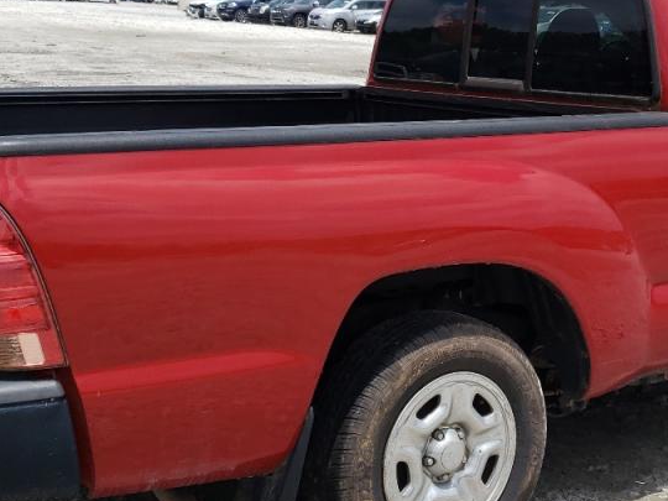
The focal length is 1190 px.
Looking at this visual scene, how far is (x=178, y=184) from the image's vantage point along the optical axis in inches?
117

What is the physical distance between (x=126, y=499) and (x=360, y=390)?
1339 millimetres

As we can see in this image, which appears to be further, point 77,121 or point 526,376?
point 77,121

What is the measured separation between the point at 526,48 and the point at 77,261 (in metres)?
2.36

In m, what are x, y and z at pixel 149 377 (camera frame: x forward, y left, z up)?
(3.01, 0.45, -0.32)

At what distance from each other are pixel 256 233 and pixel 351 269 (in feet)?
1.03

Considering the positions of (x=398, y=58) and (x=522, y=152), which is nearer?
(x=522, y=152)

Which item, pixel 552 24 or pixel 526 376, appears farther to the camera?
pixel 552 24

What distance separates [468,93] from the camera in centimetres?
490

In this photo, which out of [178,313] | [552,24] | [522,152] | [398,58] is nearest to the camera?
[178,313]

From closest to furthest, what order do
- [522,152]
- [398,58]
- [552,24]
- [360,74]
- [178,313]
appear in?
1. [178,313]
2. [522,152]
3. [552,24]
4. [398,58]
5. [360,74]

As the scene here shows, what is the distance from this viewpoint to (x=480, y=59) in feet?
15.9

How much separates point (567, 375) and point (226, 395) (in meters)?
1.29

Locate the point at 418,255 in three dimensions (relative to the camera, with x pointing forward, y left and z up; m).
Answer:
(3.37, -0.24, -0.01)

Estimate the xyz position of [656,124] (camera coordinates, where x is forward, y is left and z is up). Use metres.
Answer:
(3.85, -1.06, 0.42)

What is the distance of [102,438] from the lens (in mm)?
2990

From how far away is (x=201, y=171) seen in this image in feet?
9.86

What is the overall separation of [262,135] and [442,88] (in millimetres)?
2073

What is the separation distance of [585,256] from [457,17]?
1664mm

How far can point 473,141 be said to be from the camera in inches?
137

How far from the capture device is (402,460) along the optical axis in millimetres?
3533

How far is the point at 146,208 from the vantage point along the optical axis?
2927 mm

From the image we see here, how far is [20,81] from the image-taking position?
20463 mm
